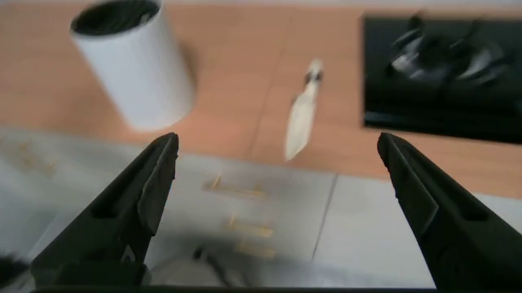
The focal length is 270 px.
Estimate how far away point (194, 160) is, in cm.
51.8
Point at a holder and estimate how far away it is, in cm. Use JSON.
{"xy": [134, 66], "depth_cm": 41.9}
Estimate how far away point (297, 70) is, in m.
0.556
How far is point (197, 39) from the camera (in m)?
0.661
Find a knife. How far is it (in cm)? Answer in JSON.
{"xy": [302, 122], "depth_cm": 47.1}
